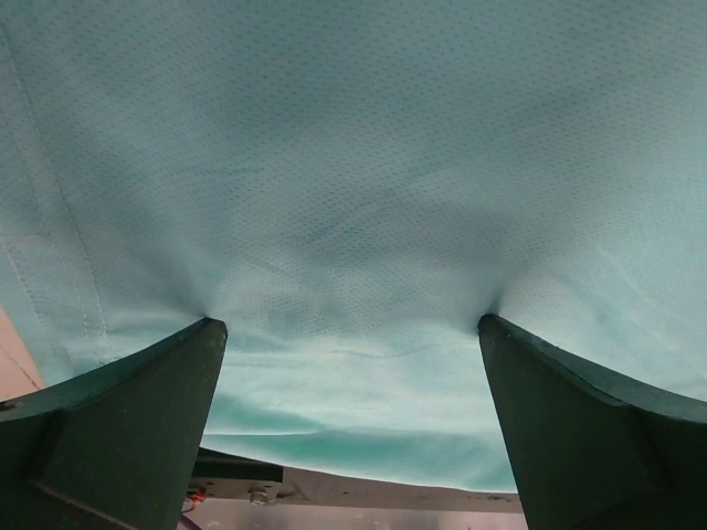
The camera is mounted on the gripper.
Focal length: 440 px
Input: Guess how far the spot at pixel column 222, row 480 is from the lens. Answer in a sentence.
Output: The range from the camera to the spot at pixel column 222, row 480 is 30.5 cm.
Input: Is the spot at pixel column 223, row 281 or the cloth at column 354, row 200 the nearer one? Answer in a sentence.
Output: Comparing the spot at pixel column 223, row 281 with the cloth at column 354, row 200, the nearer to the camera is the cloth at column 354, row 200.
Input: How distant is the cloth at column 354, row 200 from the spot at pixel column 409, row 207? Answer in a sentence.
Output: From the spot at pixel column 409, row 207 to the cloth at column 354, row 200 it is 1.4 cm.
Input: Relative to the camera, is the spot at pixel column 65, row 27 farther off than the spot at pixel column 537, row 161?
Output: no
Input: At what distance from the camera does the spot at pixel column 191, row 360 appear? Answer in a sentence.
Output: The distance between the lens and the spot at pixel column 191, row 360 is 11.8 cm.
